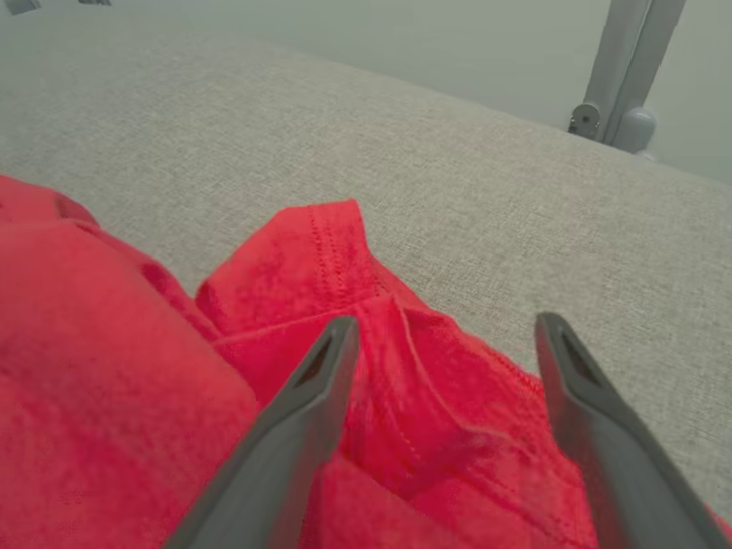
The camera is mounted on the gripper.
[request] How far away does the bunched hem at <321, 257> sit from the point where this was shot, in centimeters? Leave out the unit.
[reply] 16.2
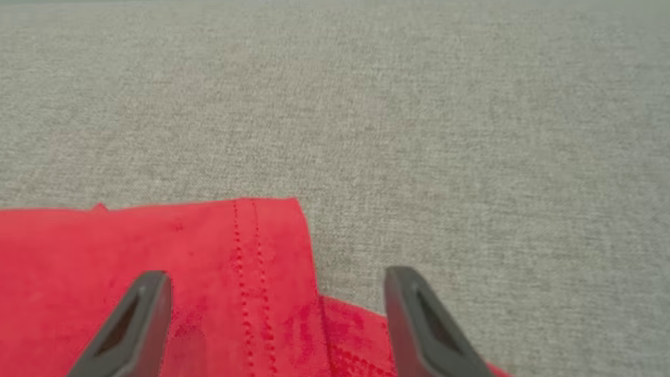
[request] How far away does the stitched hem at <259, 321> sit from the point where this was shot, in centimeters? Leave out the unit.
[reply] 12.0
